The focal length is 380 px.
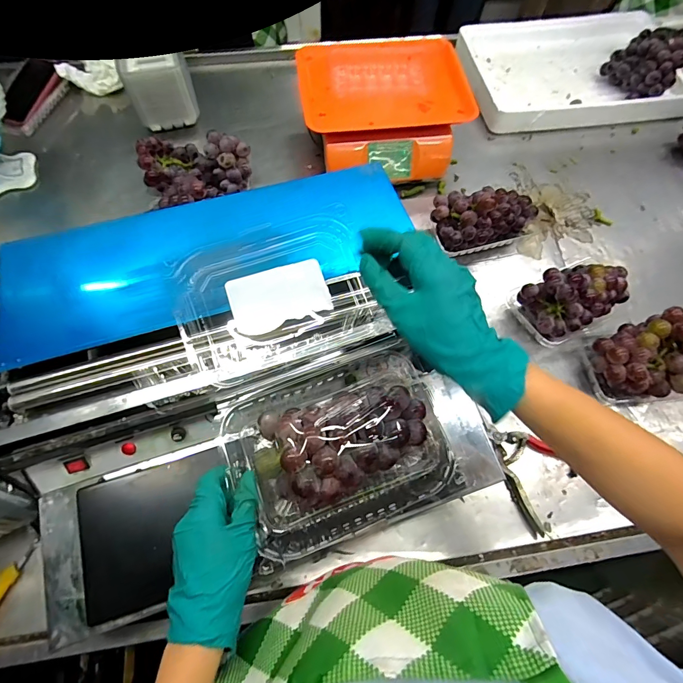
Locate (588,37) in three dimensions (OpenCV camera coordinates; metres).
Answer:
(0.646, -0.793, 0.987)

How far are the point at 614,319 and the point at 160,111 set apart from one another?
0.95m

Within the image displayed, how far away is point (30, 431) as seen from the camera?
0.36 meters

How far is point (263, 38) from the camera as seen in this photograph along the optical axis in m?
1.11

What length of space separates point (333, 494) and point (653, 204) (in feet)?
2.88

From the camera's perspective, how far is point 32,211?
2.413ft

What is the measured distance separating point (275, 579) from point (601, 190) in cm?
93.7

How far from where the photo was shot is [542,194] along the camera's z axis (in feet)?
2.56

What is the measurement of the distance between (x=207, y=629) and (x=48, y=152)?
918mm

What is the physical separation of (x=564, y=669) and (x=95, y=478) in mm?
429

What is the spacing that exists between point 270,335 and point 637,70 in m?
1.09

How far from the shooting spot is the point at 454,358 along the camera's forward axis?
26.6 centimetres

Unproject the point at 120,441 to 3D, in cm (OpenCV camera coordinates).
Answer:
(-23.3, 10.5, 39.9)

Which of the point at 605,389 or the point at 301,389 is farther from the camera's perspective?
the point at 605,389

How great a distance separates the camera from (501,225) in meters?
0.66

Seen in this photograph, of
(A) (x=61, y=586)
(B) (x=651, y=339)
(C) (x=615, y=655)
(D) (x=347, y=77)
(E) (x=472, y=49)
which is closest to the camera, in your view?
(C) (x=615, y=655)

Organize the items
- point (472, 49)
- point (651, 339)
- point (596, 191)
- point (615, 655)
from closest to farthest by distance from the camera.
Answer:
point (615, 655), point (651, 339), point (596, 191), point (472, 49)

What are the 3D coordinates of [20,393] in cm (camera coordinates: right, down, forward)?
(-32.9, 5.4, 38.7)

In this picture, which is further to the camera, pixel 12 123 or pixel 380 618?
pixel 12 123

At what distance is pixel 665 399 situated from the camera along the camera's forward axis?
0.60 meters

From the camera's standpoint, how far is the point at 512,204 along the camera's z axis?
25.69 inches

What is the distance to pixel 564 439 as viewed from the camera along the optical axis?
0.900 ft

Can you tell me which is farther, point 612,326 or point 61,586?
point 612,326
